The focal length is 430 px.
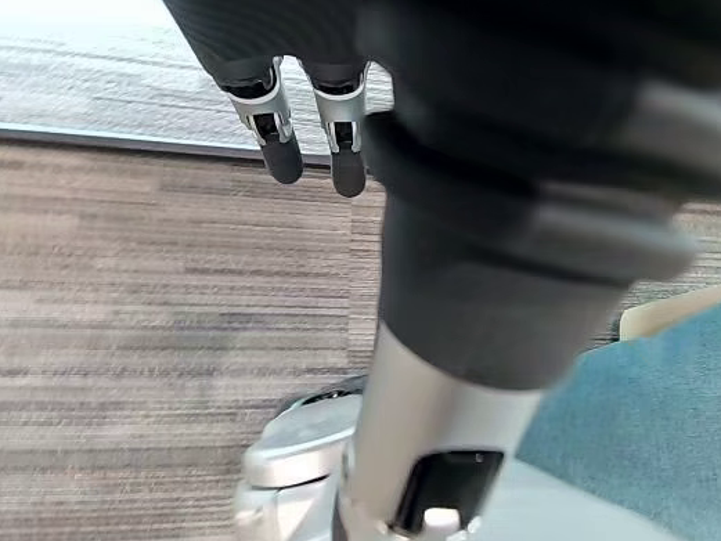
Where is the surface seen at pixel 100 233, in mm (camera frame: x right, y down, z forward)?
(-311, -44, 530)

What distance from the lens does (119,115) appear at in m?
0.556

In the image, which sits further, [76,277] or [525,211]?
[76,277]

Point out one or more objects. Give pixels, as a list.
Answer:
- cushion [681, 448]

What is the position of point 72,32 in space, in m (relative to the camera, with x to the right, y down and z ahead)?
(-0.364, -0.301, 0.566)

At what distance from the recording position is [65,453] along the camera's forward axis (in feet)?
1.598

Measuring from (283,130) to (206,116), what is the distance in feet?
1.452

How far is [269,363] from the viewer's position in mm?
523

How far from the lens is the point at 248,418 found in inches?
20.04

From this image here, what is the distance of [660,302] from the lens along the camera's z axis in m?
0.561

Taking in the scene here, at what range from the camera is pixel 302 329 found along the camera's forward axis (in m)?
0.534

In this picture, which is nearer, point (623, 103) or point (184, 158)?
point (623, 103)

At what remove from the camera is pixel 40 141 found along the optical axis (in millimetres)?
539

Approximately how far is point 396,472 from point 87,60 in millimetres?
673

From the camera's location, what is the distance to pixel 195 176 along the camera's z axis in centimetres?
55.6

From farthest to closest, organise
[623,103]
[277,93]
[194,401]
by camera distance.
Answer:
[194,401], [277,93], [623,103]

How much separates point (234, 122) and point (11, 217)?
11.12 inches

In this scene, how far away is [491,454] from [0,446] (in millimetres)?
610
